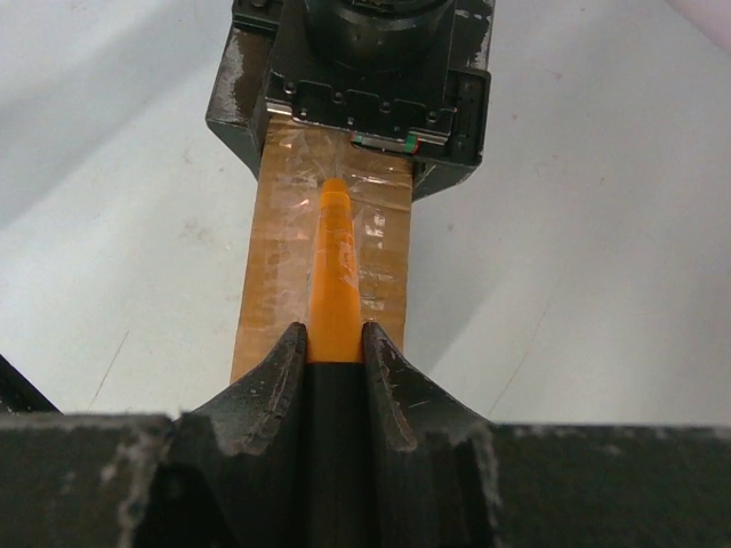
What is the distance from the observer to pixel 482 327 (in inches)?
16.89

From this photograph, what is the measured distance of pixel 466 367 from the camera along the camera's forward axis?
41.8 centimetres

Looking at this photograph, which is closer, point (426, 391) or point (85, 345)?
point (426, 391)

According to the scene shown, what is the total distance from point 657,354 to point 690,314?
56 millimetres

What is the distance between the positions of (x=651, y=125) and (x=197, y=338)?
1.607 feet

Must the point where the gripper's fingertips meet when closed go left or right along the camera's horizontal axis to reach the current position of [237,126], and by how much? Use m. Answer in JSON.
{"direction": "left", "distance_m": 0.048}

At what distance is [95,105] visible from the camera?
0.398 metres

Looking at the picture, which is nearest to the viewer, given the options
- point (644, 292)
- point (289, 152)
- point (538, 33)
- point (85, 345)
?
point (289, 152)

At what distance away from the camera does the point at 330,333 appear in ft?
0.436

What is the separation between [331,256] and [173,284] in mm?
263

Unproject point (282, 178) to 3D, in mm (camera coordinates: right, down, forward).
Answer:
(-38, -43, 221)

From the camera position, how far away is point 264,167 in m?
0.221

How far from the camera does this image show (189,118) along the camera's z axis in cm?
41.3

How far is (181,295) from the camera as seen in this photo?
0.381 meters

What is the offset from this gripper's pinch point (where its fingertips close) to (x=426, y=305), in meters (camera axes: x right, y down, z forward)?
(0.061, 0.009, 0.273)

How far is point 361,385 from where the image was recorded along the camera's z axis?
120mm

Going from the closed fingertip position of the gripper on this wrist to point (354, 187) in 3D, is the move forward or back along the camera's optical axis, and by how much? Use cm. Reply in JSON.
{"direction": "forward", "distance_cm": 8.0}

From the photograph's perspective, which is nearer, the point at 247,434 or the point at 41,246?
the point at 247,434

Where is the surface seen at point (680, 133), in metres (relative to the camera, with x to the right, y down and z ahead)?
(0.323, -0.145, 0.522)

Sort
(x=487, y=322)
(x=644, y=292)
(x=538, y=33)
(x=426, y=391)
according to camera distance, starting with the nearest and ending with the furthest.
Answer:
(x=426, y=391) < (x=487, y=322) < (x=644, y=292) < (x=538, y=33)

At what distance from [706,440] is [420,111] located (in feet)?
0.624

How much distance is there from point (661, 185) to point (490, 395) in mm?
281

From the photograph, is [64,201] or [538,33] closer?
[64,201]

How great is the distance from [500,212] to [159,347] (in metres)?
0.316

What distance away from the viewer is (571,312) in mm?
450

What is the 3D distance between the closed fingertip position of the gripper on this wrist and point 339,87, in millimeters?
111

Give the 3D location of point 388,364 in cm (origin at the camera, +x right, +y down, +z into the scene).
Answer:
(0.5, 2.0, 10.6)
